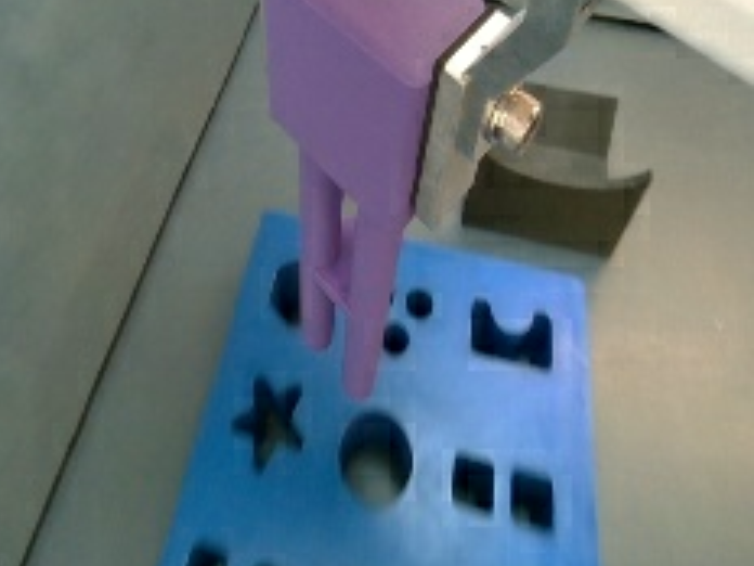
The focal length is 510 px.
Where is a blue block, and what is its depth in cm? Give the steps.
Position in the image: (479, 411)
Opposite edges: (203, 422), (589, 422)
Apparent size = 589 - 203 = 386 px
Physical size ≈ 23.0 cm
Depth = focal length × physical size / apparent size = 510 × 23.0 / 386 = 30.4 cm
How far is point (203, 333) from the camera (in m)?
0.39
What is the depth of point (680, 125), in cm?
46.3
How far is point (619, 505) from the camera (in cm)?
32.2
